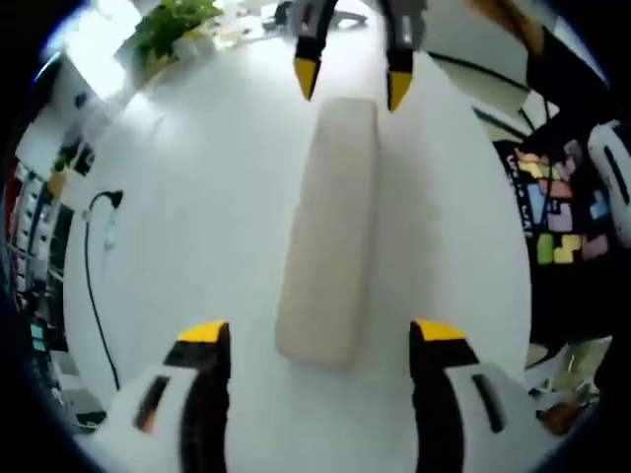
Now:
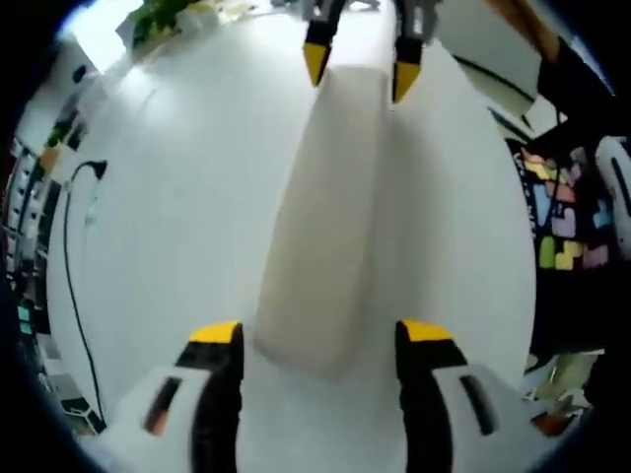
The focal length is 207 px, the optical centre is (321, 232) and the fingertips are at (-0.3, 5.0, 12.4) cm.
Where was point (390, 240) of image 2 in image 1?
[393, 250]
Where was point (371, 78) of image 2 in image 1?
[361, 108]
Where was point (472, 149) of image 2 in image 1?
[463, 158]
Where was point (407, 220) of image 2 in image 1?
[405, 231]
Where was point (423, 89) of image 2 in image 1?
[416, 96]
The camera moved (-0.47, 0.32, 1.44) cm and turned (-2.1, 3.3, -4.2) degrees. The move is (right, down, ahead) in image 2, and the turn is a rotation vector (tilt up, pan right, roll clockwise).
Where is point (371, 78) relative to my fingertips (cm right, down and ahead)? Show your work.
In image 1: (361, 108)
Lens distortion: too large to triangulate
Depth by eye ≈ 13.9 cm
Right of the camera ≈ 4.3 cm
Down from the camera ≈ -13.4 cm
From the fingertips = (right, down, depth) - fingertips = (4.3, -13.4, 13.9) - (-0.3, 5.0, 12.4) = (4.6, -18.4, 1.5) cm
Between the fingers? no
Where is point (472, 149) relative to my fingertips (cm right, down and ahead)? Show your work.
In image 1: (463, 158)
Lens distortion: too large to triangulate
Depth by eye ≈ 14.8 cm
Right of the camera ≈ 14.7 cm
Down from the camera ≈ -8.0 cm
From the fingertips = (right, down, depth) - fingertips = (14.7, -8.0, 14.8) - (-0.3, 5.0, 12.4) = (15.0, -13.0, 2.4) cm
Between the fingers? no
